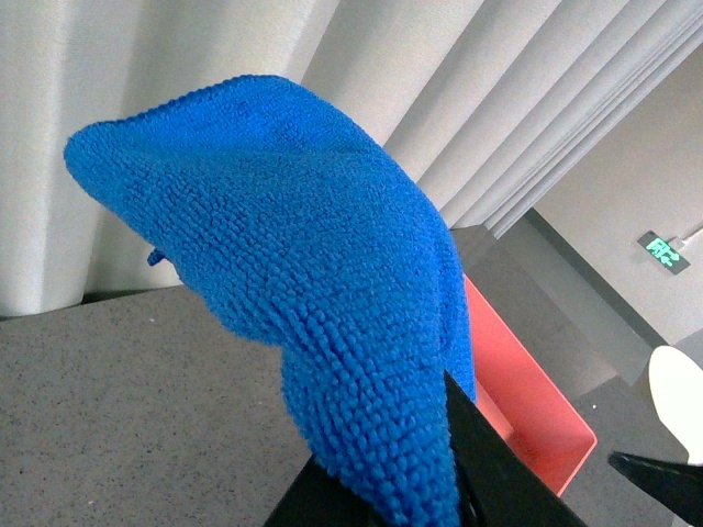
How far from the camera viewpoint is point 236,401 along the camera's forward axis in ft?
1.635

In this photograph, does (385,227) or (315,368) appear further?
(385,227)

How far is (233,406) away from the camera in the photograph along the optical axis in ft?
1.610

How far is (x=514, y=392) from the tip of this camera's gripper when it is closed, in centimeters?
58.9

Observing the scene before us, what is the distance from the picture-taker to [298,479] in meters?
0.062

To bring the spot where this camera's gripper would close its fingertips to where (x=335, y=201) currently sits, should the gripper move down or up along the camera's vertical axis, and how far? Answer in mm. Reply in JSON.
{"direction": "up", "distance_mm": 38}

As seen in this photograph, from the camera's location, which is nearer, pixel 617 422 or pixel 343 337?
pixel 343 337

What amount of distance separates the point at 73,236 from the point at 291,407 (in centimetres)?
38.9

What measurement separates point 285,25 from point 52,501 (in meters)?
0.422

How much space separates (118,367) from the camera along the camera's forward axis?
457 mm

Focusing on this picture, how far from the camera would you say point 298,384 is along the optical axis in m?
0.071

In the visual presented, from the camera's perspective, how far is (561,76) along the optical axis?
0.677 m

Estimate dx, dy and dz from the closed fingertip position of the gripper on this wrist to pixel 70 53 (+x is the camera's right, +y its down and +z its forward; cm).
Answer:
(-17.8, -15.2, 16.0)

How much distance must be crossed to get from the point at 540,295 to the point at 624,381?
26.5cm

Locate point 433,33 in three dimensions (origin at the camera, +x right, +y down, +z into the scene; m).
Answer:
(0.081, -0.234, 0.430)

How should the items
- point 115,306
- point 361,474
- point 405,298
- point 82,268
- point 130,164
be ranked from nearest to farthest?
point 361,474, point 405,298, point 130,164, point 82,268, point 115,306

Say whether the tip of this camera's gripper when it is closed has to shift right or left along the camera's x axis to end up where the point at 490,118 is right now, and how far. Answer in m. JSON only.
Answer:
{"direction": "right", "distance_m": 0.213}

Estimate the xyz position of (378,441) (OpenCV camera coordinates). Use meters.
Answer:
(0.004, 0.024, 0.062)

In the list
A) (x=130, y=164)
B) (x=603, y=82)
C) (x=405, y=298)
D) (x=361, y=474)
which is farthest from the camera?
(x=603, y=82)

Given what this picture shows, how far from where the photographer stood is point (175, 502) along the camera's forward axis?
0.396 meters

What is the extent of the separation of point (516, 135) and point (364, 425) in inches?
33.29

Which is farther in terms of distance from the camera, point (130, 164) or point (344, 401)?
point (130, 164)

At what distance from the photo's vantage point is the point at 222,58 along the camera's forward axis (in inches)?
13.77

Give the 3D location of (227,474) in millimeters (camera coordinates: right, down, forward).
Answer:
(-123, 205, 437)

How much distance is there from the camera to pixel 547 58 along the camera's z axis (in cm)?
62.3

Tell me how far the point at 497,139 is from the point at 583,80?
0.179m

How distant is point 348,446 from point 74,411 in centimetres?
44.5
